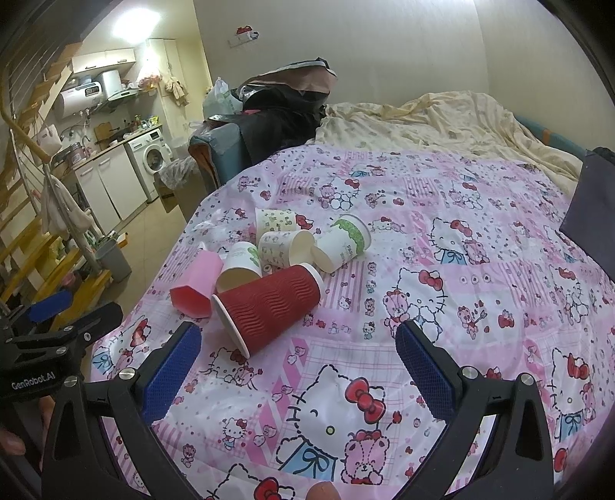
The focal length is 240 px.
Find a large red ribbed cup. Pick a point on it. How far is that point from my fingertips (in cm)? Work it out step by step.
Where the fingertips would meet: pixel (299, 320), depth ≈ 12.9 cm
Large red ribbed cup: pixel (255, 311), depth ≈ 25.2 cm
Ahead = object depth − fingertip depth = 25.2 − 12.9 = 12.3 cm
Right of the fingertips ≈ -4.8 cm
Down from the fingertips ≈ 2.5 cm
Total distance = √(ahead² + right² + down²) = √(12.3² + (-4.8)² + 2.5²) = 13.4 cm
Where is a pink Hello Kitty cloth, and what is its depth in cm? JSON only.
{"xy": [468, 255], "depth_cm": 33.8}
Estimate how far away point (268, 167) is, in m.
0.628
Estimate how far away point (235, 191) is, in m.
0.570
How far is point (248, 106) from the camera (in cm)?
105.1
